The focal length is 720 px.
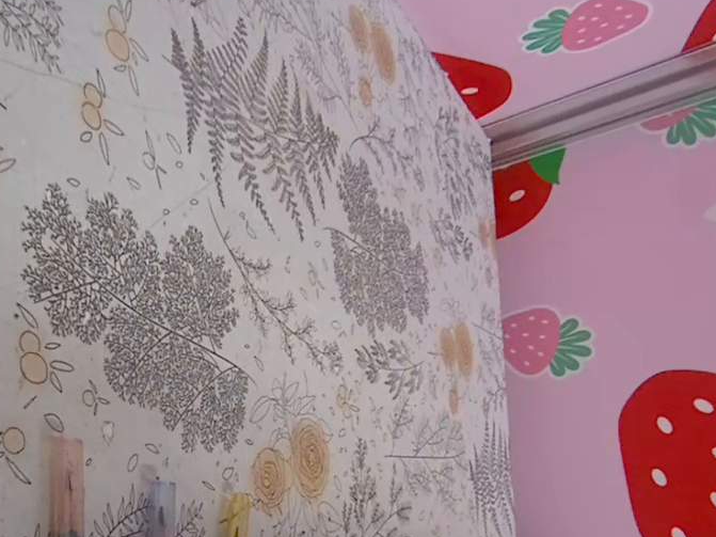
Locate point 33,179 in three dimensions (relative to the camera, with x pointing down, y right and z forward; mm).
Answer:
(-28, -107, 229)

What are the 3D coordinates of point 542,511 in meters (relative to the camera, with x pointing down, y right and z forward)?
(0.220, 0.171, 0.706)

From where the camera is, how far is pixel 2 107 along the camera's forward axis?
22.5cm

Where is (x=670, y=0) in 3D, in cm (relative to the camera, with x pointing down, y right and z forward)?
(-18.9, 23.6, 69.3)

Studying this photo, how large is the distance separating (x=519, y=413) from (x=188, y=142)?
1.700ft

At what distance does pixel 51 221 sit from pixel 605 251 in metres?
0.619

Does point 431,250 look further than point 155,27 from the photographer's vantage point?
Yes

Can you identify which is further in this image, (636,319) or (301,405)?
(636,319)

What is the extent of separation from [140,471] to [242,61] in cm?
20.5

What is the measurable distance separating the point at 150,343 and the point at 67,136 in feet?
0.245

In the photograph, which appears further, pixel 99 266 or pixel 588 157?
pixel 588 157

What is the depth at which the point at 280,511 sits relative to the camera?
0.320 meters

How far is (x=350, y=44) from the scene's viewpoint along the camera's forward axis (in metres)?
0.497

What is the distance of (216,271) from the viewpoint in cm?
31.3

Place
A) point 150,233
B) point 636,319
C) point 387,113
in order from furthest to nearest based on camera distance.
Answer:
point 636,319 > point 387,113 > point 150,233

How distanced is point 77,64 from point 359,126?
0.246 metres

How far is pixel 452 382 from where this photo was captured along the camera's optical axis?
0.565 metres

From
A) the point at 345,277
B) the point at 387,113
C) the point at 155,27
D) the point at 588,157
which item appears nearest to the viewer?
the point at 155,27

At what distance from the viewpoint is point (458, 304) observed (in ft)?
1.999

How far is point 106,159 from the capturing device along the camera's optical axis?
0.264 metres

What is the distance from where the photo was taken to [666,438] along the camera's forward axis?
2.250 ft

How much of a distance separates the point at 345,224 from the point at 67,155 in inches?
8.46

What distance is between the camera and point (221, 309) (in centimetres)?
31.1
